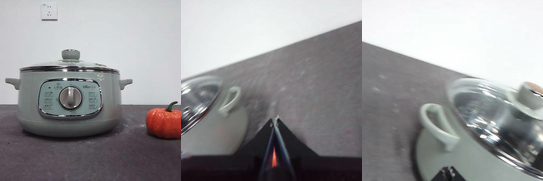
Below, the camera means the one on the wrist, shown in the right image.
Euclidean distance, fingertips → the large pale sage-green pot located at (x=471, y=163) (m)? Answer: 0.163m away.
